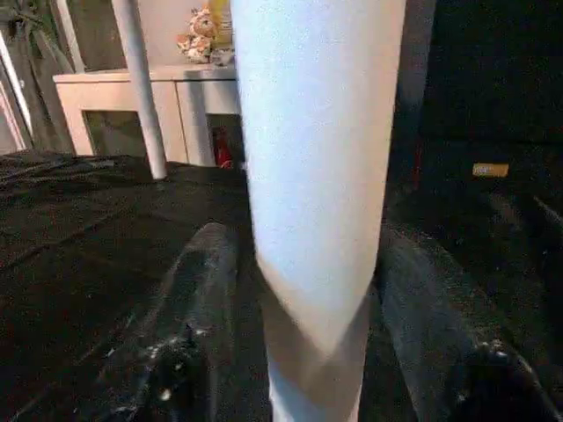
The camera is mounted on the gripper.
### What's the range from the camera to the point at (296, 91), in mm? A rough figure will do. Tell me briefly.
Depth: 73 mm.

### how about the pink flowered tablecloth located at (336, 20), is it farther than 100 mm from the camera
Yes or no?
I can't see the pink flowered tablecloth here.

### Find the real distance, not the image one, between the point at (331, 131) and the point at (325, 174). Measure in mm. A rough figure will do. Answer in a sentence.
They're about 10 mm apart.

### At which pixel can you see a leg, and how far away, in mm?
(317, 176), 80 mm

